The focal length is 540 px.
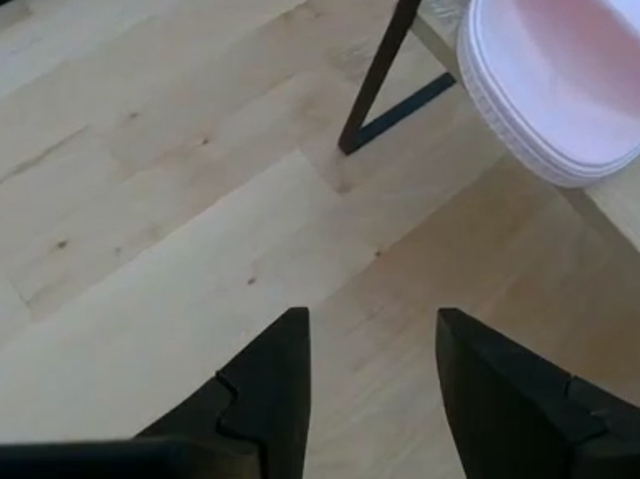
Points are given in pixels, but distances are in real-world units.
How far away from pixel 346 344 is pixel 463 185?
14.3 cm

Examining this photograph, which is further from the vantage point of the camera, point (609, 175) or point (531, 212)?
point (531, 212)

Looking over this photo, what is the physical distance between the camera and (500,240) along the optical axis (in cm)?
37.4

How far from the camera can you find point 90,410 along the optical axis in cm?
30.3

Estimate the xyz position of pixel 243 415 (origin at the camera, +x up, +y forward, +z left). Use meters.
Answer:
(-0.021, 0.064, 0.009)

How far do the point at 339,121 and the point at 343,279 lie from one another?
0.12 metres

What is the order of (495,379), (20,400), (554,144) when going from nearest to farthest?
(495,379) < (554,144) < (20,400)

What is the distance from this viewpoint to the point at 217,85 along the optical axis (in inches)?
14.81

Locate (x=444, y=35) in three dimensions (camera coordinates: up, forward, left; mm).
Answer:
(89, 232, -54)

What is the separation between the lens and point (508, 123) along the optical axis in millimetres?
201

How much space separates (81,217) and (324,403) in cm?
19.0

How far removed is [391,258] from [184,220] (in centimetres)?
13.7

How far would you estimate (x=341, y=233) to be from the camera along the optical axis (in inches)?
14.08

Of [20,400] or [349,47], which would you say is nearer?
[20,400]

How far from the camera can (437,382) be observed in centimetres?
33.7

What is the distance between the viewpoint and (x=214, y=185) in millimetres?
354

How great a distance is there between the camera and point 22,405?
299mm

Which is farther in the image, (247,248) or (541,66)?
(247,248)

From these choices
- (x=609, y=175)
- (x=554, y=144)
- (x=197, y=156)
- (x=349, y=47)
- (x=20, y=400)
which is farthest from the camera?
(x=349, y=47)

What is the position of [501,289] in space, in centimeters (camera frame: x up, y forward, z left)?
(-3.4, 36.3, -12.4)

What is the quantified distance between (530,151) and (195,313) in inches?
8.47

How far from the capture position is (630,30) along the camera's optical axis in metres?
0.19

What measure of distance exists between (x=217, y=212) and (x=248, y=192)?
25 millimetres
